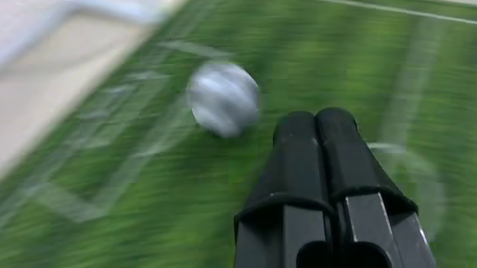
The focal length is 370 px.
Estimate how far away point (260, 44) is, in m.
0.167
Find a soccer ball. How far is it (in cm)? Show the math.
Position in the image: (223, 92)
Edge pixels: (187, 99), (257, 99)
Apparent span = 257 - 187 = 70 px
Physical span ≈ 2.6 cm
Distance = focal length · physical span / apparent span = 370 · 2.6 / 70 = 13.7 cm
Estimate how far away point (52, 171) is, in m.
0.135
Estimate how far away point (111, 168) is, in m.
0.132
